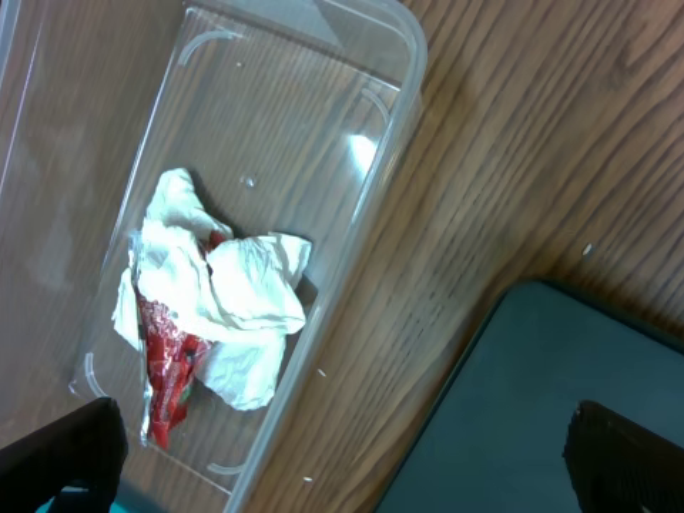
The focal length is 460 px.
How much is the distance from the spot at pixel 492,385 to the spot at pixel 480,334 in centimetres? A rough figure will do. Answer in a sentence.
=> The 3D distance between the spot at pixel 492,385 and the spot at pixel 480,334 comes to 3 centimeters.
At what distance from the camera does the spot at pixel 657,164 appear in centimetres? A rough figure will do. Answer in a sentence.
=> The picture puts the spot at pixel 657,164 at a depth of 22 centimeters.
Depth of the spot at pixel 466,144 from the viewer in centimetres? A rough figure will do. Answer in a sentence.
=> The z-distance from the camera to the spot at pixel 466,144 is 25 centimeters.
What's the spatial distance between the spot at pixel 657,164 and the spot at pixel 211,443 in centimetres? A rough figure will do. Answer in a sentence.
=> A straight line from the spot at pixel 657,164 to the spot at pixel 211,443 would be 32 centimeters long.
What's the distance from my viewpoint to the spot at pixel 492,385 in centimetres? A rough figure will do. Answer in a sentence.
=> Seen from the camera, the spot at pixel 492,385 lies at a depth of 26 centimeters.
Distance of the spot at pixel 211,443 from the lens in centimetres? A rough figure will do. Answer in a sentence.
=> Relative to the camera, the spot at pixel 211,443 sits at a depth of 32 centimeters.
